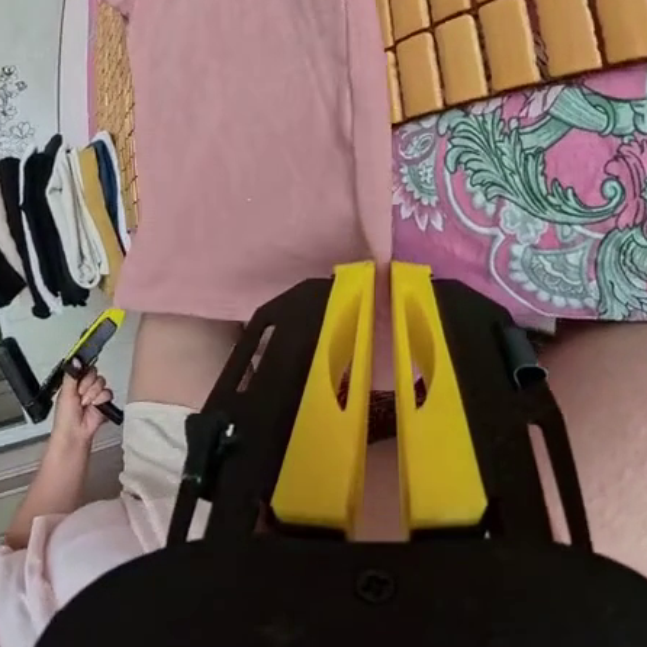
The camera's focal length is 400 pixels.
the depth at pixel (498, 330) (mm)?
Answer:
It's roughly 89 millimeters from the lens.
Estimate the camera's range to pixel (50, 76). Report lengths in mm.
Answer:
Approximately 1012 millimeters.
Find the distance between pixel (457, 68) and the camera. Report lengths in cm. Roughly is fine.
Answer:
Approximately 14 centimeters.
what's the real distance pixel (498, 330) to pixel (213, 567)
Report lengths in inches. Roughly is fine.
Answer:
3 inches
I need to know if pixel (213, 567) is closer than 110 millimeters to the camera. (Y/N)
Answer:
Y.
